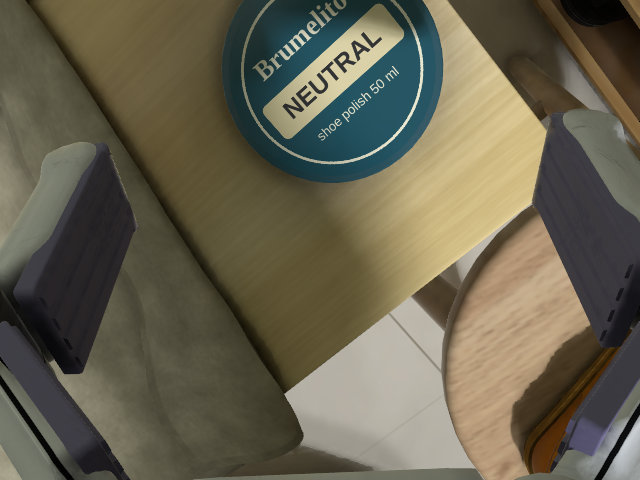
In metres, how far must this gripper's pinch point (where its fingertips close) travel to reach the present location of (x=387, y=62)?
0.087

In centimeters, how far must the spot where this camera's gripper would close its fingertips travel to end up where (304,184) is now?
10.6

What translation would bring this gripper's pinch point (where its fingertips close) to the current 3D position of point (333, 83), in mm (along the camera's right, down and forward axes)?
(3, -39, 73)

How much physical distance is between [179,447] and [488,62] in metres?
0.210

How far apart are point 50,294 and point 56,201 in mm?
21

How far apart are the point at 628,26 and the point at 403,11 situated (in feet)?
2.207

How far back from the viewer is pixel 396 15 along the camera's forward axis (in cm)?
20.2

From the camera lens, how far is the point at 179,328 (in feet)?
0.822

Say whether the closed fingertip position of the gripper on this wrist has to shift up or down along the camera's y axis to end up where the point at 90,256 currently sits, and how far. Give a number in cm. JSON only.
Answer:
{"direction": "down", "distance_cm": 1.9}

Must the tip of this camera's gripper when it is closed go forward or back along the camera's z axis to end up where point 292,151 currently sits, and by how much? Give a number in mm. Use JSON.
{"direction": "forward", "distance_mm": 80}

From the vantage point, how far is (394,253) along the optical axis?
248 mm

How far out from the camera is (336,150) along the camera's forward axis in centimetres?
21.5

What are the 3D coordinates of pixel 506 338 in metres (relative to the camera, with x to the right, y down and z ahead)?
(0.131, 0.069, 0.418)

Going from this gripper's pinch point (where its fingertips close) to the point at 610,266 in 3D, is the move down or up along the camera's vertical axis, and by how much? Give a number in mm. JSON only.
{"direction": "down", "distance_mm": 20}

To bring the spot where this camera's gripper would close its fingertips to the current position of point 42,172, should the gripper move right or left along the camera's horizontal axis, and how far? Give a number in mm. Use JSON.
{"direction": "left", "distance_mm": 59}

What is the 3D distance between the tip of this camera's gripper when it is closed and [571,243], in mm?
53

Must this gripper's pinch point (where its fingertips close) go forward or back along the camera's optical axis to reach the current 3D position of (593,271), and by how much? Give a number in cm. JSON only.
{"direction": "back", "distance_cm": 2.6}

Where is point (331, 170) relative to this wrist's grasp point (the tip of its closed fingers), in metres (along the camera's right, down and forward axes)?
(0.002, -0.010, 0.081)

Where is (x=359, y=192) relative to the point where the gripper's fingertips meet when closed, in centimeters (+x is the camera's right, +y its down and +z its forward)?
(1.4, -0.4, 10.6)

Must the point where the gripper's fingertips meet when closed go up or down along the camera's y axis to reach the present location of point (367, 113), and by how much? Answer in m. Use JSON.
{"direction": "up", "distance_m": 0.029}
